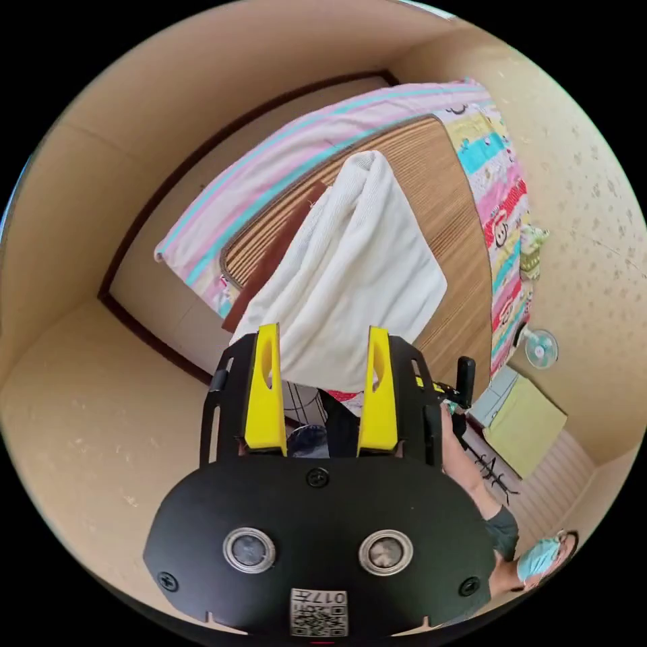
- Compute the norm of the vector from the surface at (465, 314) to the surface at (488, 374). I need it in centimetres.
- Approx. 96.1 centimetres.
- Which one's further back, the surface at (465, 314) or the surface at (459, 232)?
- The surface at (465, 314).
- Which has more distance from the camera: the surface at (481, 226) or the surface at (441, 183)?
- The surface at (481, 226).
